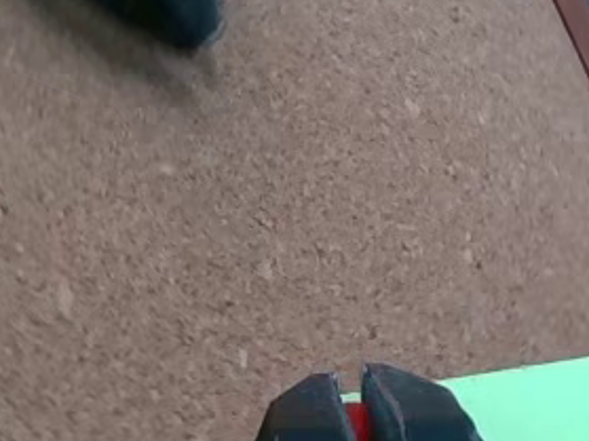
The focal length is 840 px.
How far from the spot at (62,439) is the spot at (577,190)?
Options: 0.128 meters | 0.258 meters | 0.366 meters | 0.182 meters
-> 0.182 meters
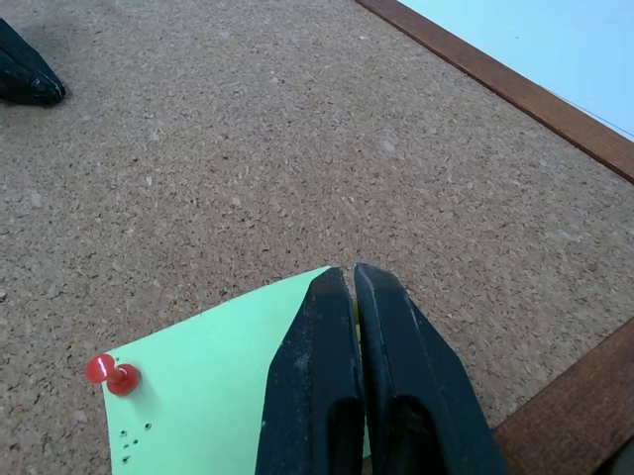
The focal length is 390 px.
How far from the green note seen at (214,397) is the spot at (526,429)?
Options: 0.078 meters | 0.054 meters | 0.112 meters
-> 0.078 meters
